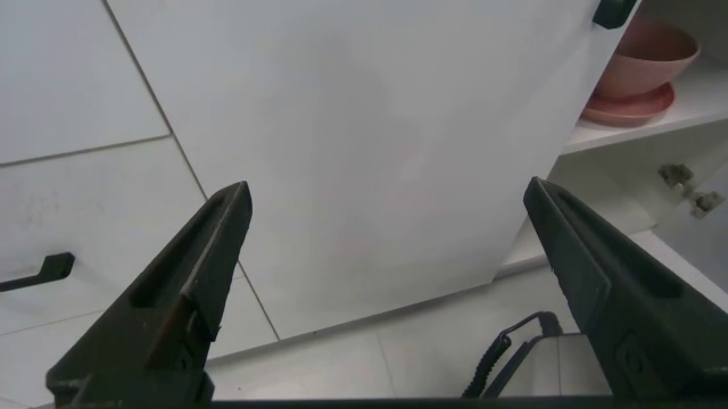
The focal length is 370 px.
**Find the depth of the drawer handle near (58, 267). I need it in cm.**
32.5 cm

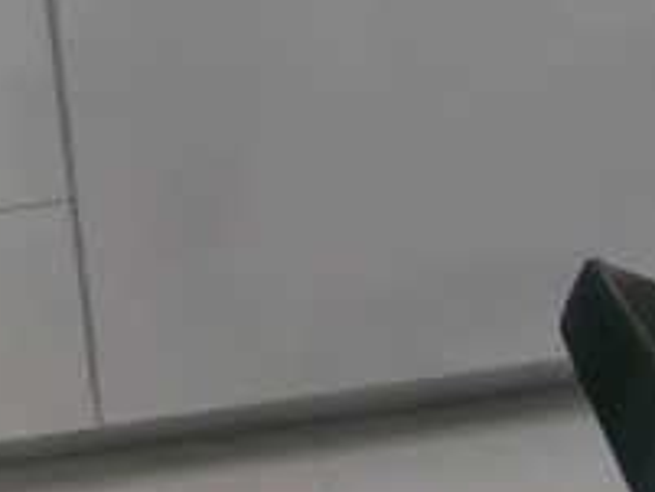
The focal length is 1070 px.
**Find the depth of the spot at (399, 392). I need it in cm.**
88.4 cm

